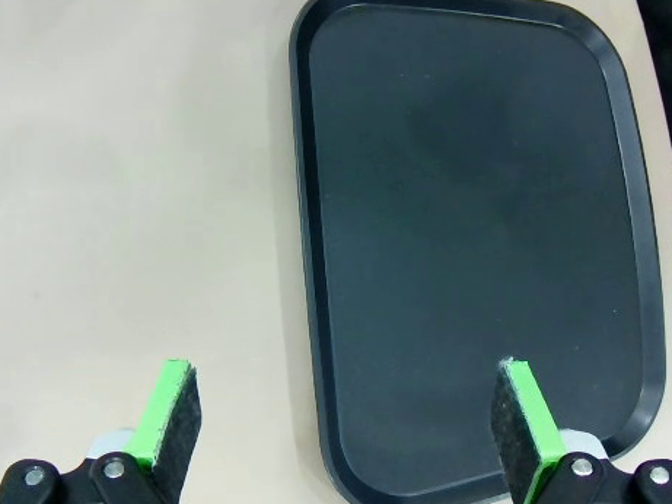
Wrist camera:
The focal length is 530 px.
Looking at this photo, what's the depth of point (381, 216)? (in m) 0.314 meters.
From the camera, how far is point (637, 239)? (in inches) 14.0 inches.
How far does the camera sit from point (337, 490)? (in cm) 28.2 centimeters.
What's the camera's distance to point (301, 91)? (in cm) 30.4 centimeters.
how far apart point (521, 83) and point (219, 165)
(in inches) 8.6 inches.
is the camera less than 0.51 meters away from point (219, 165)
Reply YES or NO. YES.
